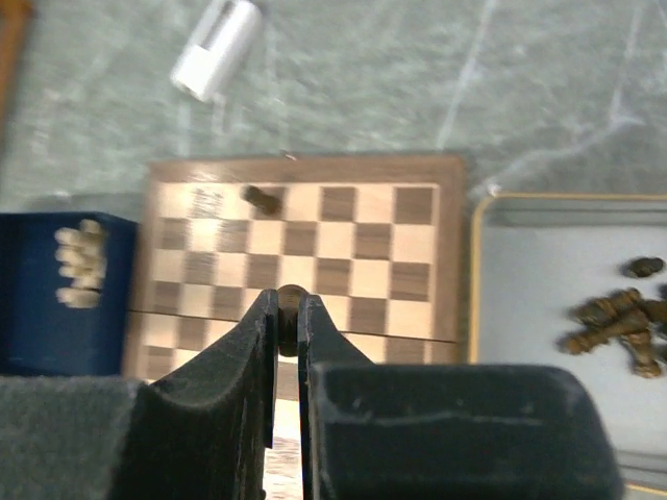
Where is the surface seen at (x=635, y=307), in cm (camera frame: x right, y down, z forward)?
(21.0, 4.0, 32.5)

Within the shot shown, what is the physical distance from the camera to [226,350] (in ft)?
0.312

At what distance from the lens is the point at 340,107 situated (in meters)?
0.414

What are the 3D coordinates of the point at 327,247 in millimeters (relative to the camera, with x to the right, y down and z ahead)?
(-5, -2, 374)

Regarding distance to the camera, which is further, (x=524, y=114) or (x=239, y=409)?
(x=524, y=114)

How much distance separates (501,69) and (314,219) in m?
0.202

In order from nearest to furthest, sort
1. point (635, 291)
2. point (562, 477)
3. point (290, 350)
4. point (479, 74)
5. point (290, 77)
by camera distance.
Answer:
point (562, 477) → point (290, 350) → point (635, 291) → point (479, 74) → point (290, 77)

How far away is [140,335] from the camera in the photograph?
1.327ft

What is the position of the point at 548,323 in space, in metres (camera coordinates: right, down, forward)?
(0.162, 0.055, 0.349)

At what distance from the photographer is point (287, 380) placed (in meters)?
0.367

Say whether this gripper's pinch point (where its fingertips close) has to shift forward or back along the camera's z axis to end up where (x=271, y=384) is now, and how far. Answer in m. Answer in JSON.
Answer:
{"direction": "back", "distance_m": 0.021}

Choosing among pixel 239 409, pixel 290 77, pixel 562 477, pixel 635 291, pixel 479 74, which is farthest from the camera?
pixel 290 77

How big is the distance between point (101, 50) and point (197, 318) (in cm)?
33.3

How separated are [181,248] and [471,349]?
260mm

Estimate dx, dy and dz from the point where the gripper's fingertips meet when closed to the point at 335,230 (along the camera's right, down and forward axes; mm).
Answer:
(14, -34, 225)

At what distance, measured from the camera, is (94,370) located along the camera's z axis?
0.402 m

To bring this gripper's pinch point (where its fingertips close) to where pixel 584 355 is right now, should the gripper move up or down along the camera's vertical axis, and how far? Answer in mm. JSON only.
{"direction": "down", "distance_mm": 60}

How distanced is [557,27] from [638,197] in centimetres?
16.7

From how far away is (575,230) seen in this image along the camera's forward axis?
35.2cm

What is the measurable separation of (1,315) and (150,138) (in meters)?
0.256

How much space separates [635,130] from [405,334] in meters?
0.235

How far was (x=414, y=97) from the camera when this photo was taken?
399 millimetres

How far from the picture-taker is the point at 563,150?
365 millimetres

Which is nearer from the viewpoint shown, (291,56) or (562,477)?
(562,477)

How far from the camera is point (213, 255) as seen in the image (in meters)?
0.397

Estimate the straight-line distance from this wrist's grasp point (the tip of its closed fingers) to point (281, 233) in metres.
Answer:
0.240

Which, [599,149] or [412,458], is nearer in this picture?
[412,458]
